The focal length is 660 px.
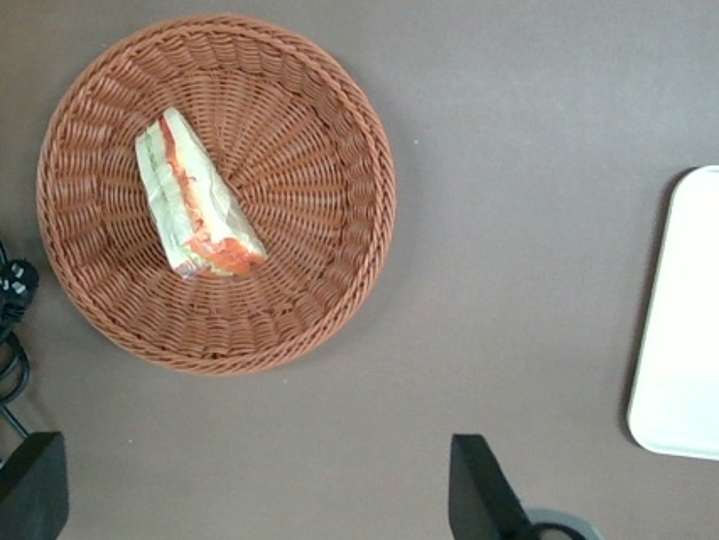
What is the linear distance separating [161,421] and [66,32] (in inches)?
14.25

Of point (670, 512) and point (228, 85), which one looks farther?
point (670, 512)

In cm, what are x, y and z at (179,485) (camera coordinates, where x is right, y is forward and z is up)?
(-17.1, 62.0, -20.3)

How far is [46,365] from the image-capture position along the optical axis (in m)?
0.594

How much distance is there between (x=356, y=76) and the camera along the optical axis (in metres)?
0.565

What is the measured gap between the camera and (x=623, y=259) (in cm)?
60.4

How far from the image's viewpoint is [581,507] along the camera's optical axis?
642mm

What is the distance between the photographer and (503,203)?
23.24 inches

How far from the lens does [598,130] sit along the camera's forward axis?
0.584m

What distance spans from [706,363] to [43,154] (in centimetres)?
60.8

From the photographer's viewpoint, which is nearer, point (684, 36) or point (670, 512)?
point (684, 36)

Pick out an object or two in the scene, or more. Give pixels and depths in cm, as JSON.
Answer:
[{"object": "basket", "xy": [324, 144], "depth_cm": 56.3}, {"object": "sandwich", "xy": [198, 198], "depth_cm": 47.3}, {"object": "table", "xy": [544, 24], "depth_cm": 56.6}]

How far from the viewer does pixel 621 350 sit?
24.32 inches

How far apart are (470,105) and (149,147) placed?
27.7cm

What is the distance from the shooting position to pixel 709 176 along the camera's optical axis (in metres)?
0.592

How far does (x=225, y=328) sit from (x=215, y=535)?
212 mm

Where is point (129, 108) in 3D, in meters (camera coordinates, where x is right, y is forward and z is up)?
(-0.199, 0.547, 0.140)

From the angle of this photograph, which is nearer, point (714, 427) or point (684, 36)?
point (684, 36)
